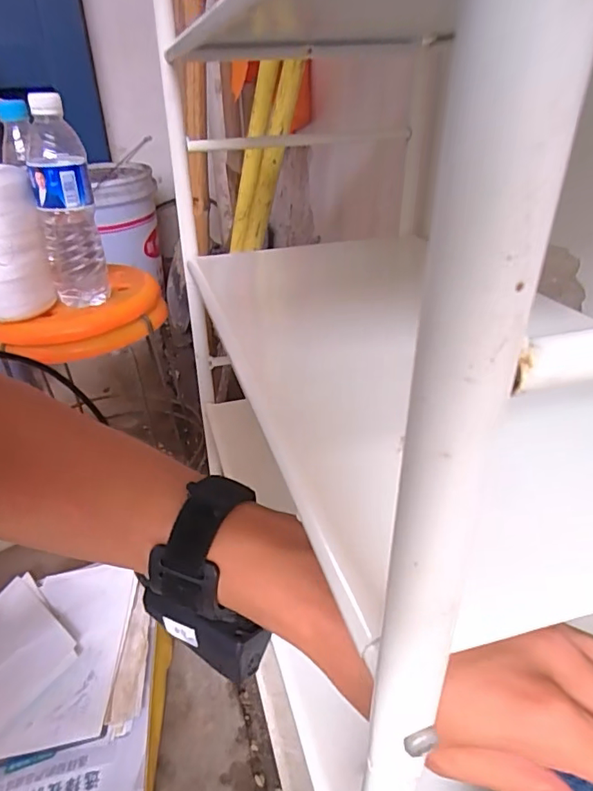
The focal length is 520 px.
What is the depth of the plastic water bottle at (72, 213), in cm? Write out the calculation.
Edge pixels: (44, 92), (83, 308)
Actual size ~ 25.4 cm
Size in pixels = sqrt((83 - 44)**2 + (308 - 92)**2) = 219 px
Depth = focal length * actual size / size in pixels = 520 * 25.4 / 219 = 60.3 cm
